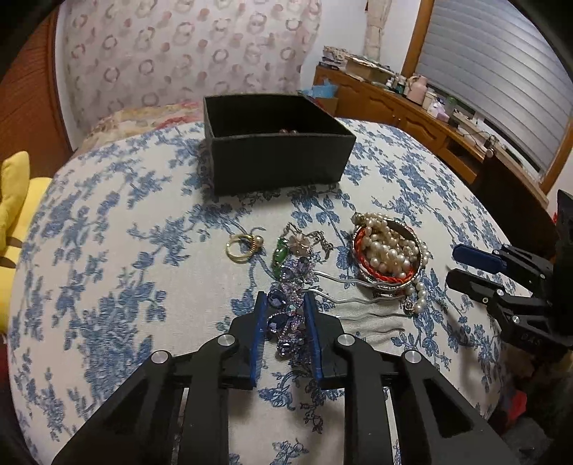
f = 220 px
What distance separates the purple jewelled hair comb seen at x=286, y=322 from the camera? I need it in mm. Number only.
123
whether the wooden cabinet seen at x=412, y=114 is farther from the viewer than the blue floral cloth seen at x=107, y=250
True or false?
true
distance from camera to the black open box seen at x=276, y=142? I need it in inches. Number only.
6.2
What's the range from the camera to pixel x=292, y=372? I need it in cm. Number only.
10.9
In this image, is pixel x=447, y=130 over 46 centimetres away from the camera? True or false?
true
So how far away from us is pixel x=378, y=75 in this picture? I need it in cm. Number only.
125.9
